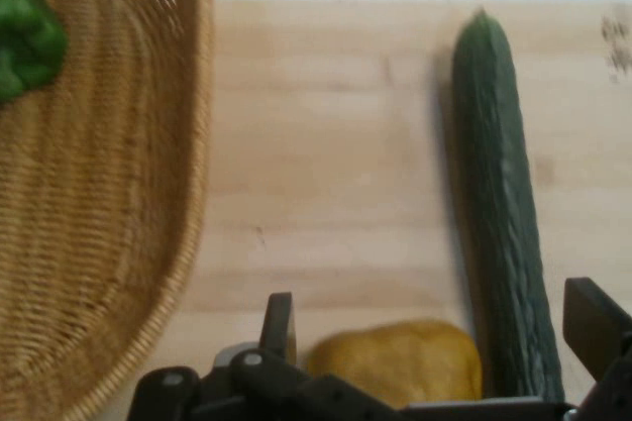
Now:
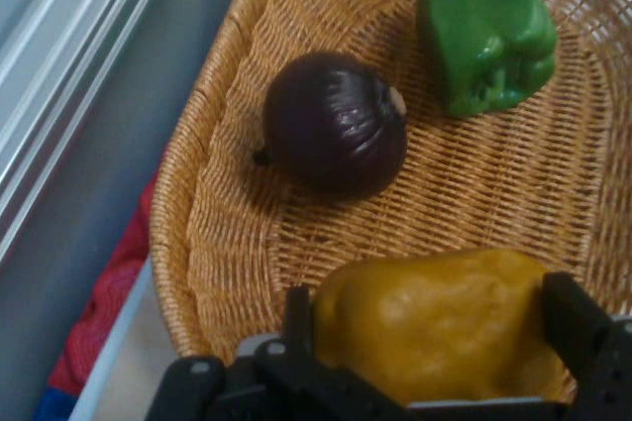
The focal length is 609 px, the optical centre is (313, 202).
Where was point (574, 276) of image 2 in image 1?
[130, 223]
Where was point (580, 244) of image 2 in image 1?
[132, 193]
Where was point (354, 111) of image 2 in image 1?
out of view
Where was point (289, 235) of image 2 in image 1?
out of view
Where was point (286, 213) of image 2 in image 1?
out of view
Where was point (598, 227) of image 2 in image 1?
[146, 172]
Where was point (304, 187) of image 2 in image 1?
out of view
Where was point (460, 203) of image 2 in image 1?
[13, 184]
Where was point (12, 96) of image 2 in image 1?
out of view
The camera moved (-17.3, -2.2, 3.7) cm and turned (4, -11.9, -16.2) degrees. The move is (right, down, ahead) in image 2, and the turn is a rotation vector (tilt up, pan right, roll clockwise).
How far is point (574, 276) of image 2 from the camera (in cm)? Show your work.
In image 1: (130, 223)
Lens distortion: small
With the camera's turn undone = (130, 223) rotated by (-4, 11.9, 16.2) degrees = (255, 231)
Disparity in x = 255 − 574 = -319 px
Pixels from centre = 255 − 313 = -58 px
Depth = (focal length × move right − pixels from centre × move ahead) ÷ disparity = (609 × (-17.3) − (-58) × 3.7) ÷ (-319) = (-10535.7 − (-214.6)) ÷ (-319) = -10321.1 ÷ (-319) = 32.4 cm
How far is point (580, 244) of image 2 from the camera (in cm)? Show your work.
In image 1: (132, 193)
Lens distortion: small
With the camera's turn undone = (132, 193) rotated by (-4, 11.9, 16.2) degrees = (265, 204)
Disparity in x = 265 − 580 = -315 px
Pixels from centre = 265 − 313 = -48 px
Depth = (focal length × move right − pixels from centre × move ahead) ÷ disparity = (609 × (-17.3) − (-48) × 3.7) ÷ (-315) = (-10535.7 − (-177.6)) ÷ (-315) = -10358.1 ÷ (-315) = 32.9 cm
